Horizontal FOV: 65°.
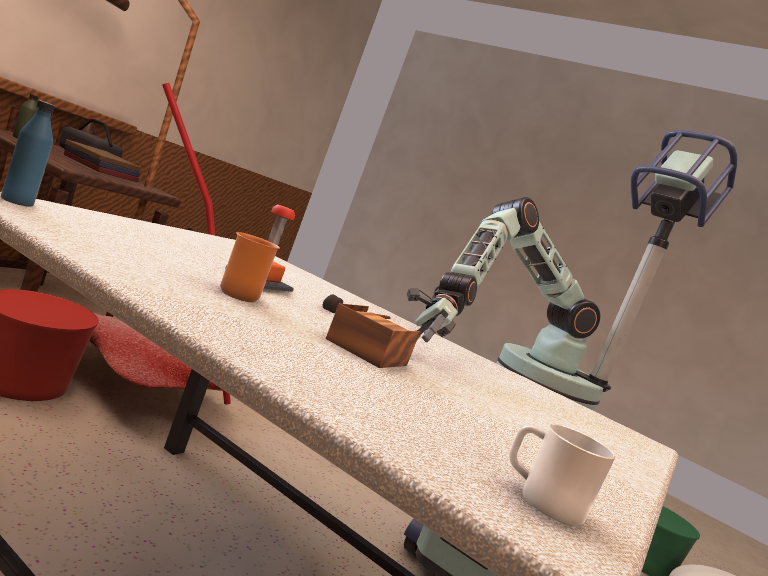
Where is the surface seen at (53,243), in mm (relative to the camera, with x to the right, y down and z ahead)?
(-639, -86, 1153)

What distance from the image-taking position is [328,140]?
5.623 metres

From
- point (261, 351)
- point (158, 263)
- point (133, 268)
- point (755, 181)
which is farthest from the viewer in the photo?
point (755, 181)

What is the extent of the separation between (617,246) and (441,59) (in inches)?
115.99

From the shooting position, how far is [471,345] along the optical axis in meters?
6.423

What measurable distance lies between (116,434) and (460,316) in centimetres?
472.0

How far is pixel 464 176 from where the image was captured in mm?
6611

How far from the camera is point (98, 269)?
1095 mm

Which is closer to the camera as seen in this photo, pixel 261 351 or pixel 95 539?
pixel 261 351

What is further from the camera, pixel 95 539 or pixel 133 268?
pixel 95 539

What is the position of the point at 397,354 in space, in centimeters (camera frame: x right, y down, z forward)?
(2.7, 13.4, 120.4)

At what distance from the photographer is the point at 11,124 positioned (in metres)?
3.212

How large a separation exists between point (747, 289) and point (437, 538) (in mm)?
4516

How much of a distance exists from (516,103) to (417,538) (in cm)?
533.7

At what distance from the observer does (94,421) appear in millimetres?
2181

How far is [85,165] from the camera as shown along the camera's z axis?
2807 mm

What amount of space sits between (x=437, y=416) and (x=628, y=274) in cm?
522.8

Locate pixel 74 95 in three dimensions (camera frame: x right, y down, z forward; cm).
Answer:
(-185.6, -115.4, 357.8)

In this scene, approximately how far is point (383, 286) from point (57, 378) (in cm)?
497.5

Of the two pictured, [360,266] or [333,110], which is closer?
[333,110]

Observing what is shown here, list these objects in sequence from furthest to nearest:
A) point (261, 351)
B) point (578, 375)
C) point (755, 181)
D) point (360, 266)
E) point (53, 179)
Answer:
point (360, 266) > point (755, 181) > point (53, 179) > point (578, 375) > point (261, 351)

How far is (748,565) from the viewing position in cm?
329.1

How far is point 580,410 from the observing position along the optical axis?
1.496 m
